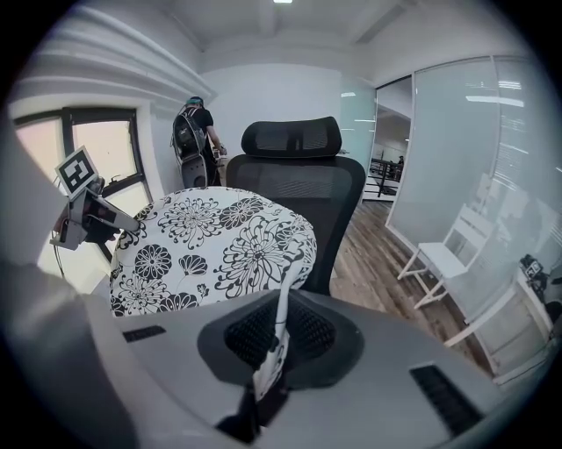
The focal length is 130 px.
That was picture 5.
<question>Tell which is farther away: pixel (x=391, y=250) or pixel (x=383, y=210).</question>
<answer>pixel (x=383, y=210)</answer>
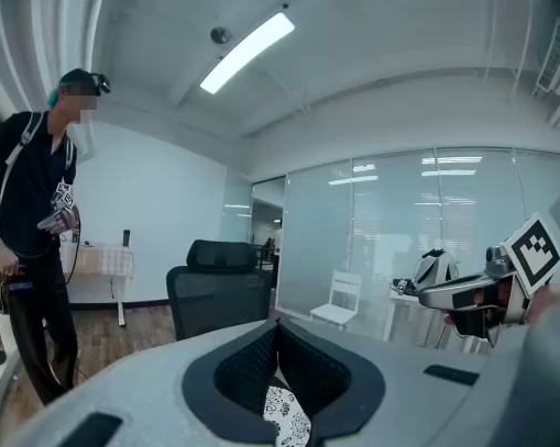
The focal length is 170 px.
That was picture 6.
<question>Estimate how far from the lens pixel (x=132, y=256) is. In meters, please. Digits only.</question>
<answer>1.34</answer>
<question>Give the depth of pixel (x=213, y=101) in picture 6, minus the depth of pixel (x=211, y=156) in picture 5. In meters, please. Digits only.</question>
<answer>1.15</answer>
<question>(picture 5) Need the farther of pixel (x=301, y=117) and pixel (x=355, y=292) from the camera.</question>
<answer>pixel (x=301, y=117)</answer>
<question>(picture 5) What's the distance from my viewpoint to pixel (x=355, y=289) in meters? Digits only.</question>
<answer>0.96</answer>
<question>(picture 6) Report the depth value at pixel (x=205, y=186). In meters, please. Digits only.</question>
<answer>2.54</answer>
